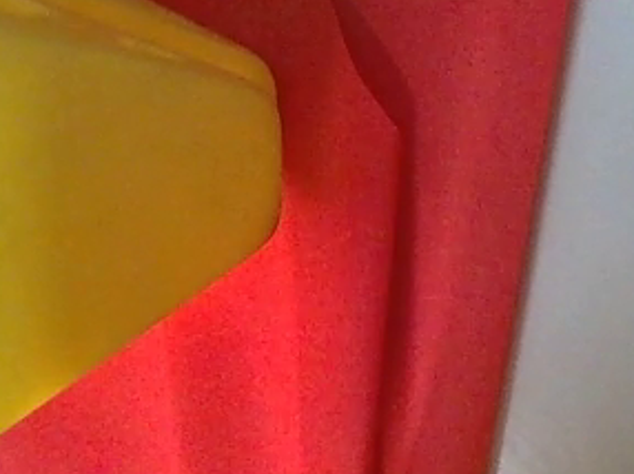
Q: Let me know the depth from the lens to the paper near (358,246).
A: around 0.089 m
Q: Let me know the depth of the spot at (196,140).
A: around 0.077 m
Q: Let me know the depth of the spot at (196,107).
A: around 0.076 m
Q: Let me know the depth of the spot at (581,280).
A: around 0.076 m
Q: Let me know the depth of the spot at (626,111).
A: around 0.074 m
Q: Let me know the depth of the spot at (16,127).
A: around 0.062 m
